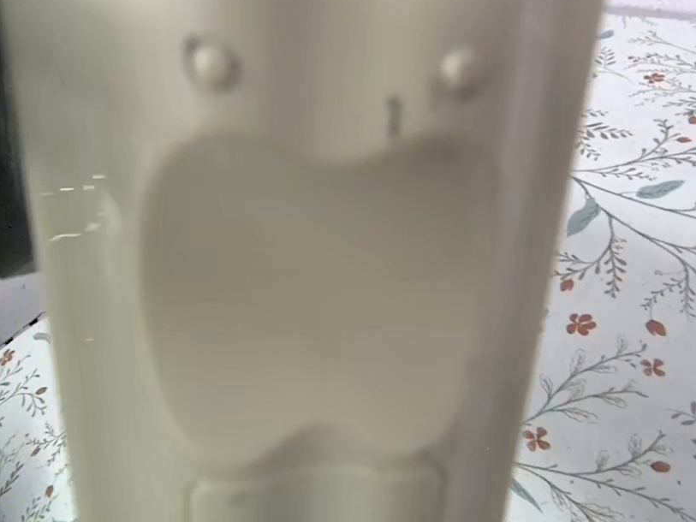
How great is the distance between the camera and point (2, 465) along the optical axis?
43.4 centimetres

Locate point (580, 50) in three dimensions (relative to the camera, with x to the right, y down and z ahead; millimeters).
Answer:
(20, -17, 52)

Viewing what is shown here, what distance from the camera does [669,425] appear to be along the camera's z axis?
316mm

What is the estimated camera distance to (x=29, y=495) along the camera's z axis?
1.326 ft

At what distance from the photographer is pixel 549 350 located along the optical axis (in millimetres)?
366

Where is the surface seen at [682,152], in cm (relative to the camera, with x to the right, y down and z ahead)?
(24.1, -7.4, 44.4)

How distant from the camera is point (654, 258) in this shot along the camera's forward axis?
38.9cm

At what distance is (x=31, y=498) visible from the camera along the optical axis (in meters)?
0.403

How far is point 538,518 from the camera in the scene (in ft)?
0.991

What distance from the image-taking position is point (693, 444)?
307 mm

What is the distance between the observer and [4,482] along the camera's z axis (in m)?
0.421
